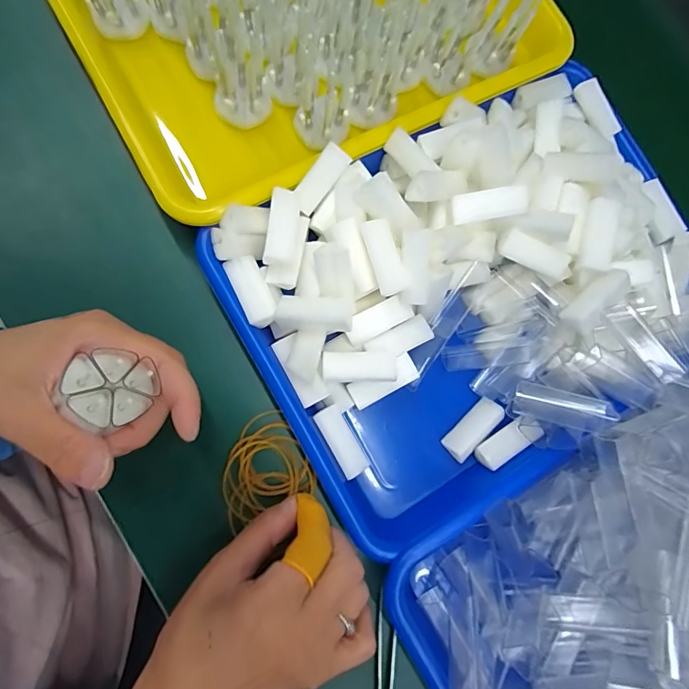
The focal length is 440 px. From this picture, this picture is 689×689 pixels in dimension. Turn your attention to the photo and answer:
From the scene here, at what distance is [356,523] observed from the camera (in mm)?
270

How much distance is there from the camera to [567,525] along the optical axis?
10.93 inches

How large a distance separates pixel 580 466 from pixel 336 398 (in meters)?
0.162

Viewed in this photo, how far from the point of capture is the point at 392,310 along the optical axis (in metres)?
0.282

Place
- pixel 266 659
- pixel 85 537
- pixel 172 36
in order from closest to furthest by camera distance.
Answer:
pixel 266 659 → pixel 172 36 → pixel 85 537

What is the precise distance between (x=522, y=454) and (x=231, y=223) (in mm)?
238

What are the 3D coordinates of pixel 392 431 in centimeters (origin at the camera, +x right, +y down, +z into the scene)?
(3.3, 5.9, 30.3)

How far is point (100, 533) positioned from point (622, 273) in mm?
433

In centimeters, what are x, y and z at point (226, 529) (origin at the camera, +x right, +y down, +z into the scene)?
(-7.3, 11.5, 27.8)

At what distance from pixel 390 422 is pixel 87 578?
0.266 meters

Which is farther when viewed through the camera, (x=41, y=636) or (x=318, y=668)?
(x=41, y=636)

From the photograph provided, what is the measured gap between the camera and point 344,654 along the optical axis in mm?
239

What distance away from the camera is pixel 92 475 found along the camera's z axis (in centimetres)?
19.2

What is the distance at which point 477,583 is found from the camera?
0.288 m

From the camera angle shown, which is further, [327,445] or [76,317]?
[327,445]

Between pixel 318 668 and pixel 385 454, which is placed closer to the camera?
pixel 318 668

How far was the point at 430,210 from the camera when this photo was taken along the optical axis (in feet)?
0.933

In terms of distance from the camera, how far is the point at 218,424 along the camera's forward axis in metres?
0.300

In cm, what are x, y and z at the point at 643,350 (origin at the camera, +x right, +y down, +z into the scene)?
(19.9, 0.4, 29.3)

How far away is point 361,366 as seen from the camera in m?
0.268

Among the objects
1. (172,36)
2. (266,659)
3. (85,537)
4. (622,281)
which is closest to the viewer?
(266,659)

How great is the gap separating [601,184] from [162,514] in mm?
349

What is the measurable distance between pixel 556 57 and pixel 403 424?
301 millimetres
